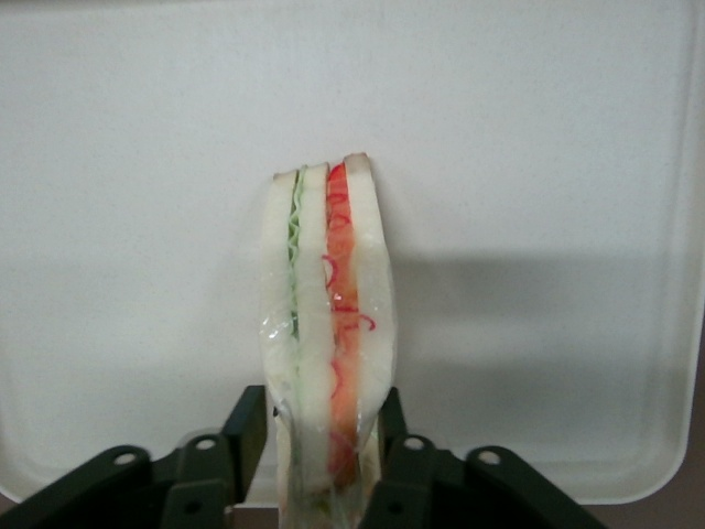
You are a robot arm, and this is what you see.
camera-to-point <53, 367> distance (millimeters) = 233
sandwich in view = Yep.
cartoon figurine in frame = Nope.
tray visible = Yep.
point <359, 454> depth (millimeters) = 139
